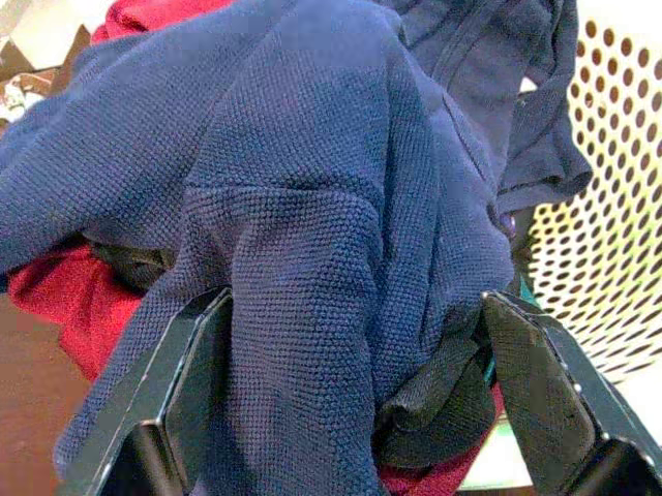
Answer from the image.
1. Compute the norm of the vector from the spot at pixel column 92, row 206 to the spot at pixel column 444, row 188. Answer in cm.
8.9
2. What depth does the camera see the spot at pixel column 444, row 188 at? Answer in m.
0.120
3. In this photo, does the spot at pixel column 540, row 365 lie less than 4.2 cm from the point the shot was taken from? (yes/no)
no
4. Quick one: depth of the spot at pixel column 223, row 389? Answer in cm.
9.3
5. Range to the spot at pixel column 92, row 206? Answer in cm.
9.5
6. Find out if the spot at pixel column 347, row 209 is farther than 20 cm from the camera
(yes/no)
no
